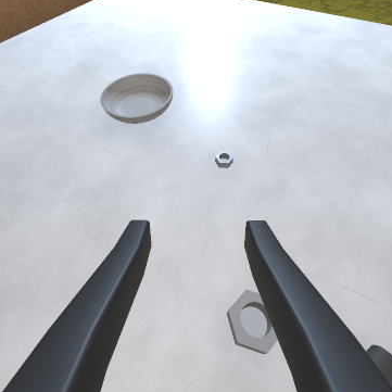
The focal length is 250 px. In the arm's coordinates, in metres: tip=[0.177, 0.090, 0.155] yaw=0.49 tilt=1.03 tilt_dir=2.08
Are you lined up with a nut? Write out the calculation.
Nut: at (239, 330)
Going straight down, the gripper lands at: (200, 282)
Offset right in the image ≈ 0.024 m
Offset up in the image ≈ -0.033 m
Image right, in the arm's axes = (cos(yaw), sin(yaw)) = (cos(0.49), sin(0.49)) = (0.882, 0.471)
Image up, in the arm's axes = (-sin(yaw), cos(yaw)) = (-0.471, 0.882)
Move = offset right × image right + offset up × image up = 0.024 × (0.882, 0.471) + (-0.033) × (-0.471, 0.882) = (0.037, -0.018) m
Goal = tip + move = (0.177, 0.090) + (0.037, -0.018) = (0.214, 0.072) m
Distance to move = √(0.037² + (-0.018)²) = 0.041 m
Lined up (within 0.02 m)? 0.041 ≥ 0.02, so no
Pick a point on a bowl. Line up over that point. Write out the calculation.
Bowl: at (137, 98)
Going straight down, the gripper lands at: (200, 282)
Offset right in the image ≈ -0.082 m
Offset up in the image ≈ 0.229 m
Image right, in the arm's axes = (cos(yaw), sin(yaw)) = (cos(0.49), sin(0.49)) = (0.882, 0.471)
Image up, in the arm's axes = (-sin(yaw), cos(yaw)) = (-0.471, 0.882)
Move = offset right × image right + offset up × image up = -0.082 × (0.882, 0.471) + 0.229 × (-0.471, 0.882) = (-0.180, 0.163) m
Goal = tip + move = (0.177, 0.090) + (-0.180, 0.163) = (-0.003, 0.253) m
Distance to move = √((-0.180)² + 0.163²) = 0.243 m
Lined up before moving (within 0.02 m)? 0.243 ≥ 0.02, so no
